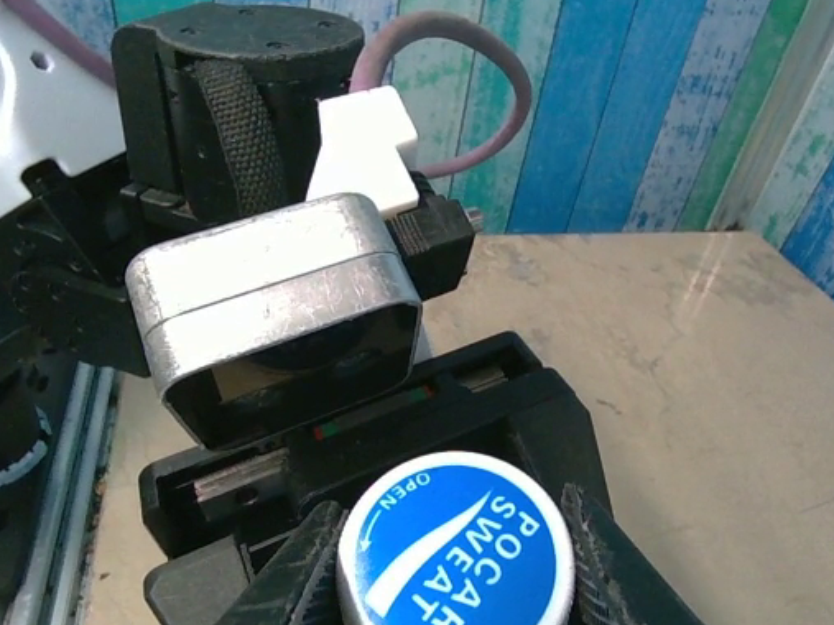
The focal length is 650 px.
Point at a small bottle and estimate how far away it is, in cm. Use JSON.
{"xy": [456, 564], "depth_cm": 7.7}
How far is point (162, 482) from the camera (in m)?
0.143
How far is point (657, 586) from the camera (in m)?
0.066
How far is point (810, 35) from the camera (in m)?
0.709
